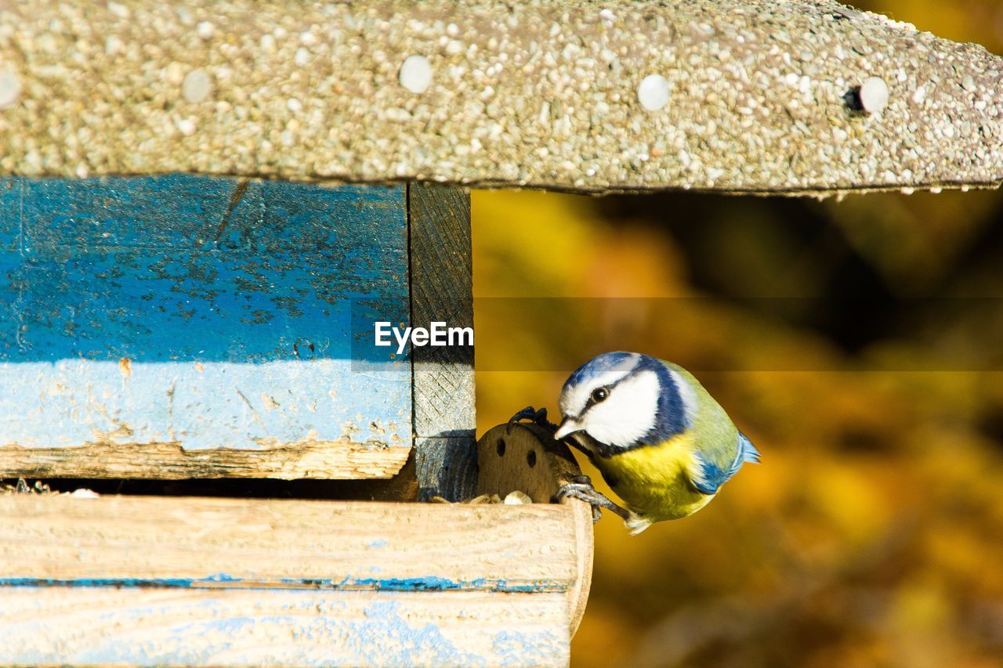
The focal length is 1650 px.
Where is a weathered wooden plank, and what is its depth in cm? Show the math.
Position in the image: (447, 361)
Endpoints: (437, 186), (447, 496)
Span in pixels = √((447 − 437)² + (496 − 186)²) = 310 px
Real span ≈ 12.9 cm
Distance = focal length × real span / span in pixels = 1650 × 12.9 / 310 = 68.7 cm
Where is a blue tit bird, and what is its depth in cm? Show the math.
Position in the image: (649, 436)
Endpoints: (565, 382), (721, 485)
Span in pixels = √((721 − 565)² + (485 − 382)²) = 187 px
Real span ≈ 8.2 cm
Distance = focal length × real span / span in pixels = 1650 × 8.2 / 187 = 72.4 cm
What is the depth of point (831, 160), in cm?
54.1
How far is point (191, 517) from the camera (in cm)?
54.9
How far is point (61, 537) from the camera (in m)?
0.542
